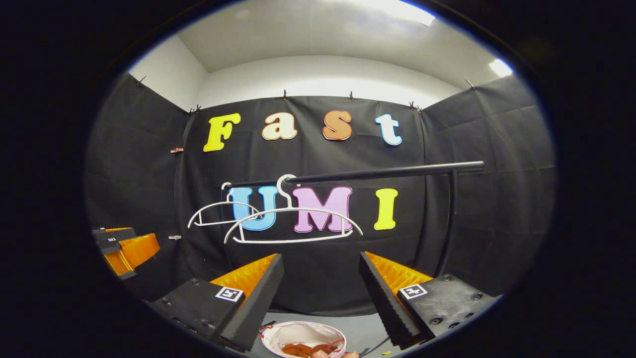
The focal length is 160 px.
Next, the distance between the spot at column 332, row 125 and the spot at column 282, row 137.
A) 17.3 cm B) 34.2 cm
B)
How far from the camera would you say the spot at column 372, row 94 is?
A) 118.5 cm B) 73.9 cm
A)
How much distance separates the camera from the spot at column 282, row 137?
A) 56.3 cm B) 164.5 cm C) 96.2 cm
C)
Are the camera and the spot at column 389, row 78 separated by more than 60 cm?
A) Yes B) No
A)
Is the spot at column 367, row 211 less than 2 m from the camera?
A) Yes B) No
A)
